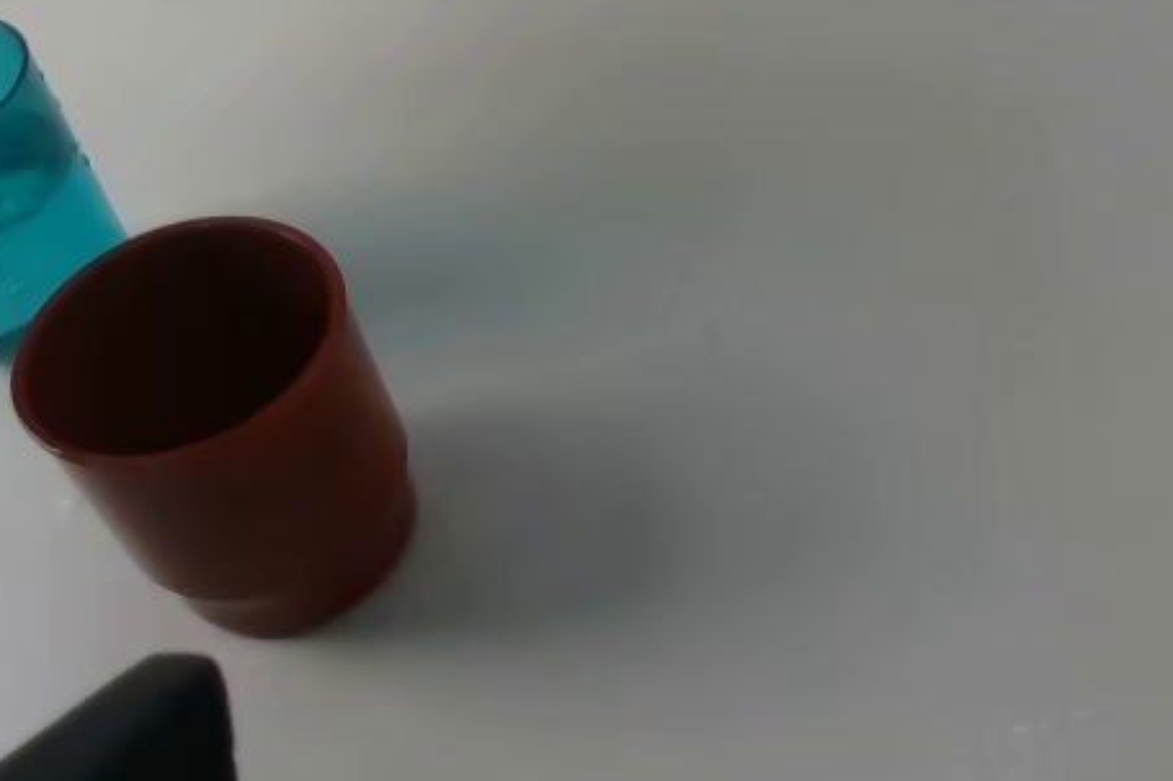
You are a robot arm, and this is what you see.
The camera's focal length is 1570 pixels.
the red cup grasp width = 0.072 m.
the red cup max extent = 0.104 m.
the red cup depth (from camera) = 0.405 m.
